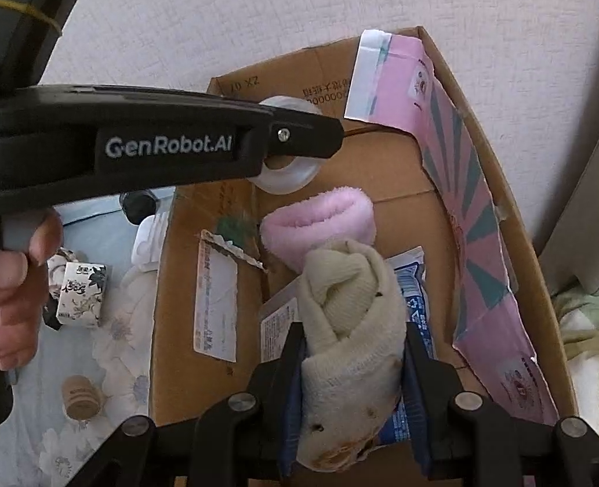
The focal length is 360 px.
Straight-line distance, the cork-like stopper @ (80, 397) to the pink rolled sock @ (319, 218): 24.6 centimetres.
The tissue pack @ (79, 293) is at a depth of 29.5 centimetres.
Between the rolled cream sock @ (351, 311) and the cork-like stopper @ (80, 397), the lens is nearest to the rolled cream sock.
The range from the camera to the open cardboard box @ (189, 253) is 18.5 centimetres.
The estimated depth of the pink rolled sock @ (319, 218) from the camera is 21.9 centimetres.
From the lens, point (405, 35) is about 22.3 centimetres away.
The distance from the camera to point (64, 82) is 26.1 centimetres.
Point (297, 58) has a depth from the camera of 24.5 centimetres.
